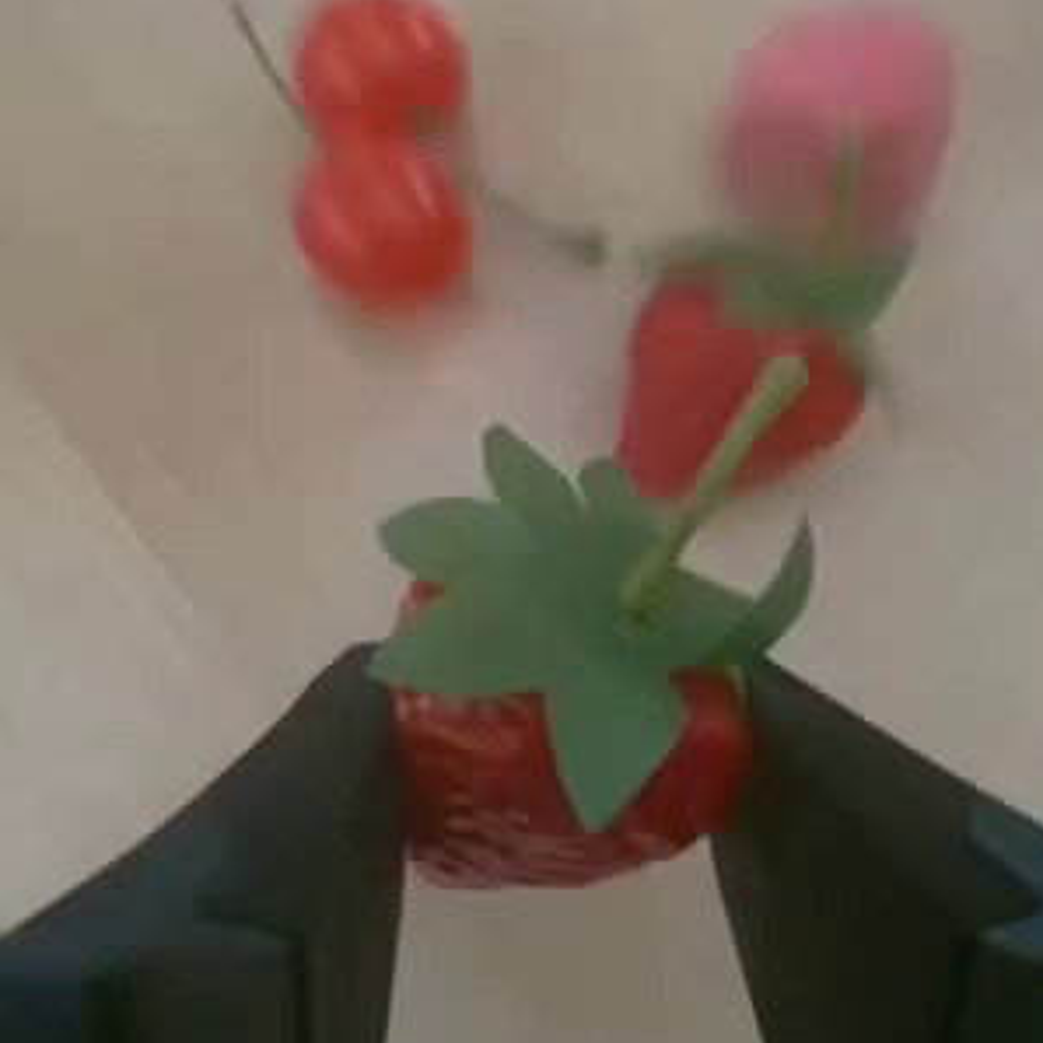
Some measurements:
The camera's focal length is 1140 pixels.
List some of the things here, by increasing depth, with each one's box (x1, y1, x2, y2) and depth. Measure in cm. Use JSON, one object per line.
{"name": "pink fruit", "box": [721, 4, 956, 248], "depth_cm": 15.1}
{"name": "red cherry", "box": [294, 136, 472, 308], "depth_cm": 15.9}

